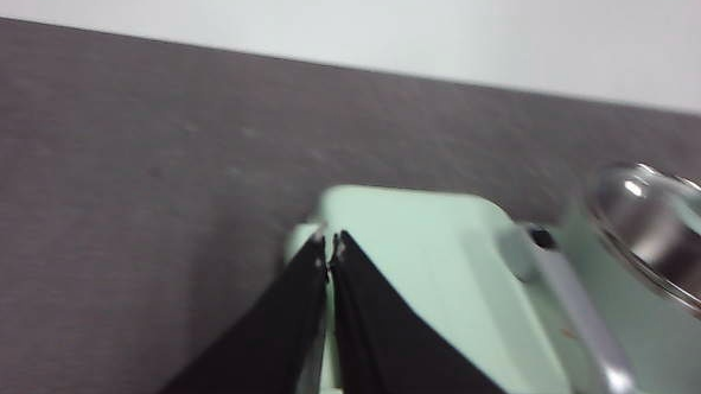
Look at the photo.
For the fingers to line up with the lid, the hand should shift 10 inches right.
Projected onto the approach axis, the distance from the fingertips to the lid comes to 12 inches.
